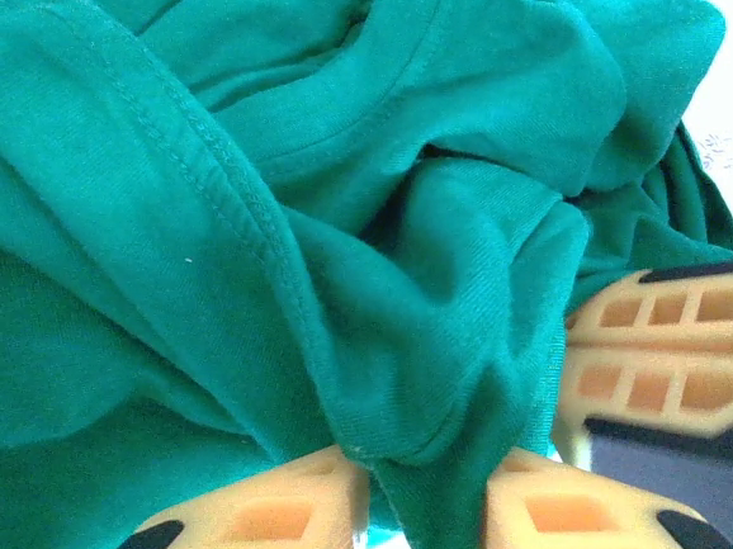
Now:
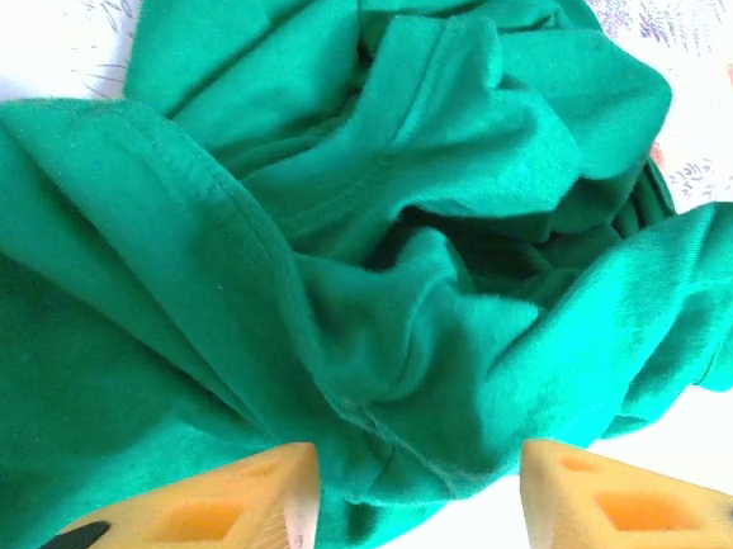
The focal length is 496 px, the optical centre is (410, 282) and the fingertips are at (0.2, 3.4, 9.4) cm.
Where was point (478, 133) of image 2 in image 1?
[511, 54]
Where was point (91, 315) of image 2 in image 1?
[28, 270]
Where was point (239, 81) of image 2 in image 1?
out of view
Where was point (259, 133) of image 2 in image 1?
[247, 61]
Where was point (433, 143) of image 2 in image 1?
[455, 68]
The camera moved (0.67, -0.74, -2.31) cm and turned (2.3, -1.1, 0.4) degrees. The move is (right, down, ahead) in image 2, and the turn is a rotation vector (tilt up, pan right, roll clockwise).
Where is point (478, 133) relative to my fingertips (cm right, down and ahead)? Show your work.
In image 1: (511, 54)
Lens distortion: small
Without the rotation = (511, 54) rotated by (-2.3, 1.1, -0.4) degrees = (518, 76)
Parallax in y = 76 - 133 = -57 px
Pixels from centre = 76 - 282 = -206 px
Depth = (focal length * move down - pixels from centre * move ahead) / parallax = (496 * (-0.74) - (-206) * (-2.31)) / (-57) = (-367.04 - 475.86) / (-57) = -842.9 / (-57) = 14.8 cm
Right of the camera = (x - centre x) * depth / focal length = (478 - 410) * 14.8 / 496 = 2.0 cm
Down from the camera = (y - centre y) * depth / focal length = (133 - 282) * 14.8 / 496 = -4.4 cm
Offset = (right, down, depth) - fingertips = (2.0, -4.4, 14.8) - (0.2, 3.4, 9.4) = (1.8, -7.8, 5.4) cm
Would the fingertips close on that exact spot? no
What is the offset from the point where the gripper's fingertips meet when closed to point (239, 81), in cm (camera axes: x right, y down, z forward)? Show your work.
In image 1: out of view, so can't triangulate
Depth: about 16.0 cm
Right of the camera = (x - centre x) * depth / focal length = (239 - 410) * 16.0 / 496 = -5.5 cm
Down from the camera = (y - centre y) * depth / focal length = (81 - 282) * 16.0 / 496 = -6.5 cm
Offset = (right, down, depth) - fingertips = (-5.5, -6.5, 16.0) - (0.2, 3.4, 9.4) = (-5.7, -9.9, 6.6) cm
Would the fingertips close on that exact spot? no
